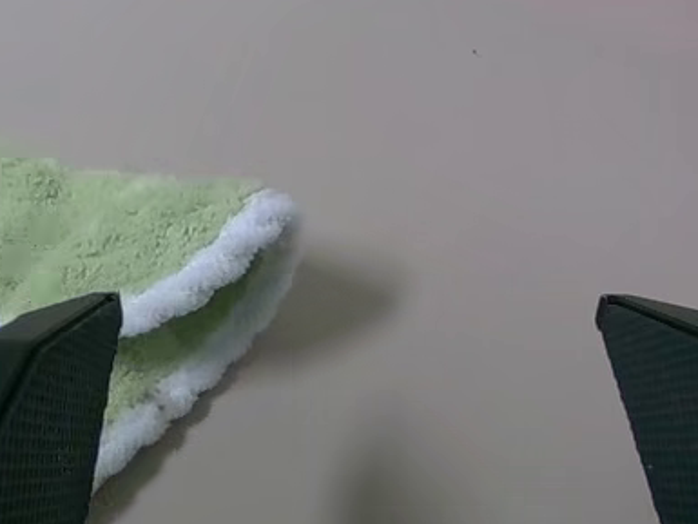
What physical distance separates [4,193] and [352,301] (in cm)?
9.0

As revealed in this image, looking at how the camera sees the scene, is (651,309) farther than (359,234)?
No

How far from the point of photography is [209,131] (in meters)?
0.199

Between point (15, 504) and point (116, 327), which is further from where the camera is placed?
point (116, 327)

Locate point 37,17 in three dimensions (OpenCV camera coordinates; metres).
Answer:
(-0.105, -0.082, 0.230)

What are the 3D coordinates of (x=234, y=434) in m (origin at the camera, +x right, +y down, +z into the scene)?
(-0.024, 0.036, 0.148)

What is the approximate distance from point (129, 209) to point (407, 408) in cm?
7.8

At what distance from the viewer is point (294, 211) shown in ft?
0.577

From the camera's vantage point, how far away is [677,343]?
0.087 m

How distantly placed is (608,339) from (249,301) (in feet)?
0.269

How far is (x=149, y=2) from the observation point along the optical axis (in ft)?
0.789

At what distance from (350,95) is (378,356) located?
8.9 centimetres

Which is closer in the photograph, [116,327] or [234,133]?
[116,327]

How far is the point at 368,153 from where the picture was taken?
7.86 inches

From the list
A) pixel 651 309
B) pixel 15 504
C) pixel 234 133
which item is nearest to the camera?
pixel 15 504

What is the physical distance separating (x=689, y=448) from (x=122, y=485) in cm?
10.3

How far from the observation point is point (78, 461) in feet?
0.273

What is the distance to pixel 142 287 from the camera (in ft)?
0.503

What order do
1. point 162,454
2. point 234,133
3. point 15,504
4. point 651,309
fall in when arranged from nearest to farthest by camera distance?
point 15,504 < point 651,309 < point 162,454 < point 234,133

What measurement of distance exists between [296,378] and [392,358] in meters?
0.022

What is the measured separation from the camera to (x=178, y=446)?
5.74 inches

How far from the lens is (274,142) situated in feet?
0.656

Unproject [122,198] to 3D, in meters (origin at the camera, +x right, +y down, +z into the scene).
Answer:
(-0.055, -0.015, 0.169)
